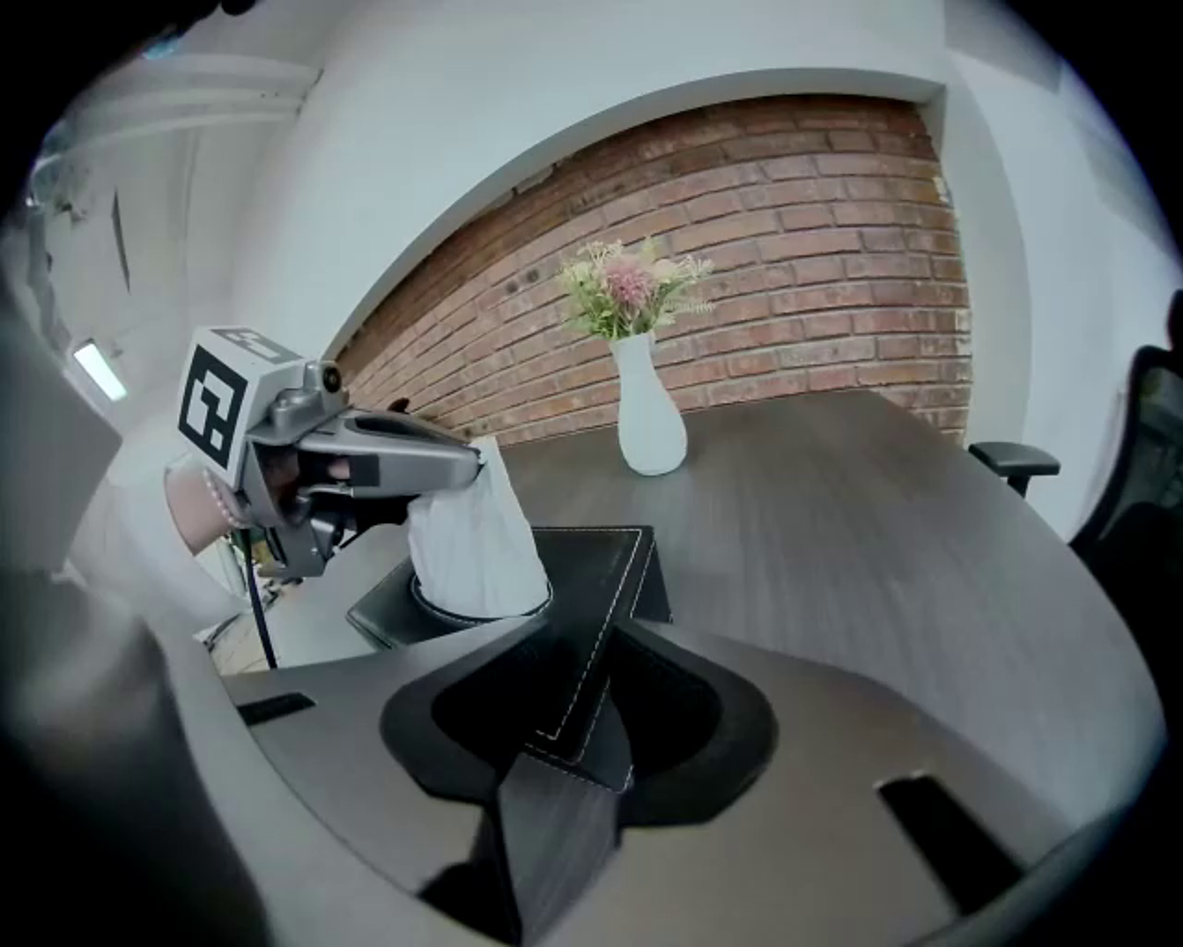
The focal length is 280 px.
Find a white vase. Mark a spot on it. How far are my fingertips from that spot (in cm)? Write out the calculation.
Where the fingertips would meet: at (570, 610), depth ≈ 10.7 cm
White vase: at (647, 424), depth ≈ 39.3 cm
Ahead = object depth - fingertip depth = 39.3 - 10.7 = 28.6 cm
Right of the fingertips ≈ 9.4 cm
Down from the fingertips ≈ -13.2 cm
Straight-line distance = √(ahead² + right² + down²) = √(28.6² + 9.4² + (-13.2)²) = 32.9 cm
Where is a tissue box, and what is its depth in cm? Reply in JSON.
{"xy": [594, 553], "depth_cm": 16.0}
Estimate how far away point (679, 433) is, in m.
0.40
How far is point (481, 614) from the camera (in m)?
0.14
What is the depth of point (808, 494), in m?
0.27
